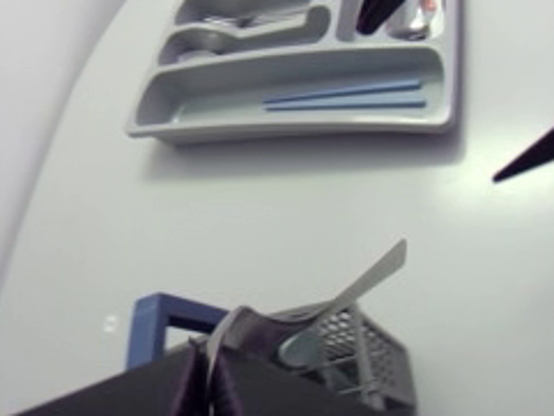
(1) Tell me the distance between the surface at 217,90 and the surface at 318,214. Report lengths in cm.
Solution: 21.6
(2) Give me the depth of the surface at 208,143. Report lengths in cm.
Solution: 57.5
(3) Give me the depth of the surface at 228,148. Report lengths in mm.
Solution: 558
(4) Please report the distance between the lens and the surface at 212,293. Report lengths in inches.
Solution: 19.2
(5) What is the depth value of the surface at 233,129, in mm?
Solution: 498
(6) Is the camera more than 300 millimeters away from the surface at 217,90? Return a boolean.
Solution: true
